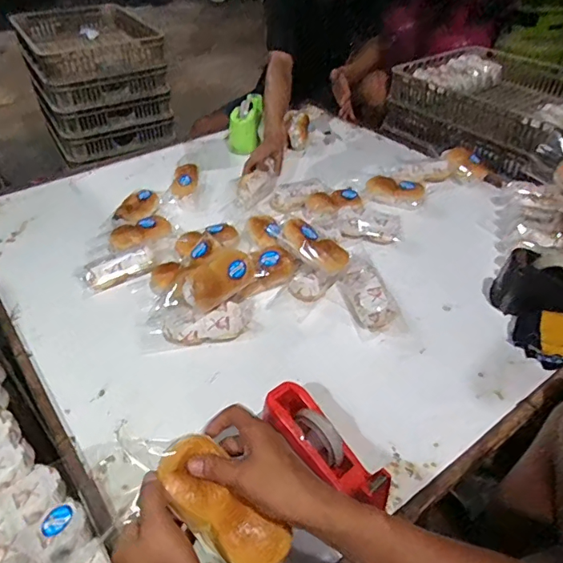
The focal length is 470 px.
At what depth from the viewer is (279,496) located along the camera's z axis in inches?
15.15

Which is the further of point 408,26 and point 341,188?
point 408,26

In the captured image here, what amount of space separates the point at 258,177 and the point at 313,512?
3.013 feet

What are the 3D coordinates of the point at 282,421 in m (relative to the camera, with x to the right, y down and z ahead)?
(0.001, 0.189, 0.616)

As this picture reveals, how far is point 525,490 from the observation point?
54.6cm

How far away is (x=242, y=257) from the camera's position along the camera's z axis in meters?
0.868

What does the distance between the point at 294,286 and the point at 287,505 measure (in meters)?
0.561

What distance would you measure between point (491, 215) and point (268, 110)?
632 mm

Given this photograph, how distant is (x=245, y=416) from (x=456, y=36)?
1916mm

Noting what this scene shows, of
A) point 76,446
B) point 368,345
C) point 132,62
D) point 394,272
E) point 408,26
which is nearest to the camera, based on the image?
point 76,446

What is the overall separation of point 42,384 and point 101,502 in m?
0.248

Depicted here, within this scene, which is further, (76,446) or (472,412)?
(472,412)

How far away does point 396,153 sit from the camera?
1.429m

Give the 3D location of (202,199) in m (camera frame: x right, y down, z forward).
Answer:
(-0.204, -0.208, 1.197)

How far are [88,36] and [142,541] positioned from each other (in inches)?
76.57

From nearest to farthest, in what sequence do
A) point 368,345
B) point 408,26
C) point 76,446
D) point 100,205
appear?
point 76,446 < point 368,345 < point 100,205 < point 408,26

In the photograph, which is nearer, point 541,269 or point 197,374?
point 197,374

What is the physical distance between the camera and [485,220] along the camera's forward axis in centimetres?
117.3

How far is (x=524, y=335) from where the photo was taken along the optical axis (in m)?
0.871

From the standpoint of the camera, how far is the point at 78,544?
59.8 centimetres

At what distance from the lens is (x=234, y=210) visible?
1.145m

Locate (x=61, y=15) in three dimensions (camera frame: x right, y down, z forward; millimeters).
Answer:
(-826, -989, 1772)

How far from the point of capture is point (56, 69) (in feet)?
4.708
